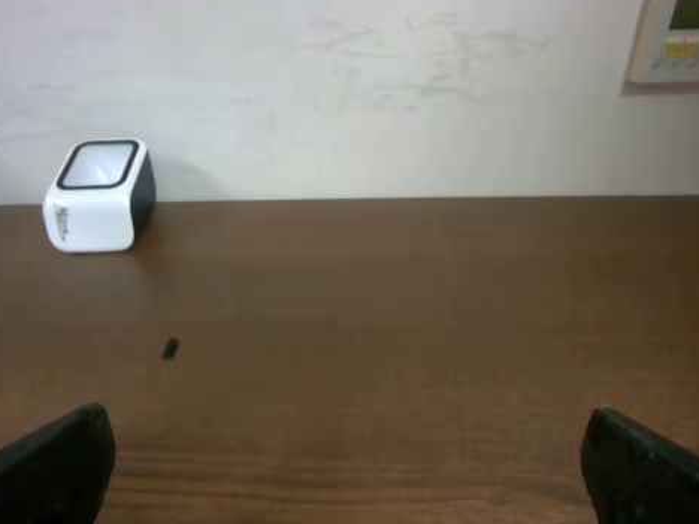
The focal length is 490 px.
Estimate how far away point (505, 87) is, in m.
0.558
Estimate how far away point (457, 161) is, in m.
0.603
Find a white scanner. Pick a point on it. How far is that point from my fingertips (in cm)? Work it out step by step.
Where the fingertips would meet: pixel (344, 431), depth ≈ 9.5 cm
White scanner: pixel (97, 196), depth ≈ 49.3 cm
Forward = object depth − fingertip depth = 49.3 − 9.5 = 39.8 cm
Right of the fingertips ≈ -25.3 cm
Down from the fingertips ≈ -9.4 cm
Straight-line distance = √(forward² + right² + down²) = √(39.8² + (-25.3)² + (-9.4)²) = 48.1 cm
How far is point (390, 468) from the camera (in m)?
0.281
